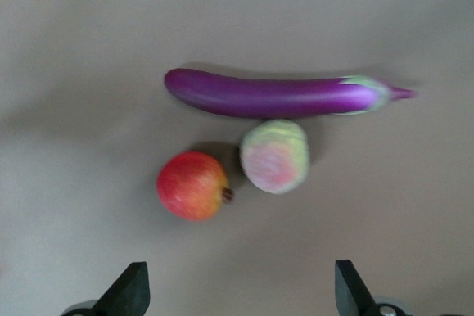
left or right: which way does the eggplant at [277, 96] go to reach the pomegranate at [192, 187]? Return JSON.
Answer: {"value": "left"}
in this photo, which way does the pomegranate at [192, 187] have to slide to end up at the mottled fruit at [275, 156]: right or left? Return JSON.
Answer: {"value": "right"}
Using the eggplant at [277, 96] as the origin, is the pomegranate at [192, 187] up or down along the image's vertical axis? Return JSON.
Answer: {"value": "down"}
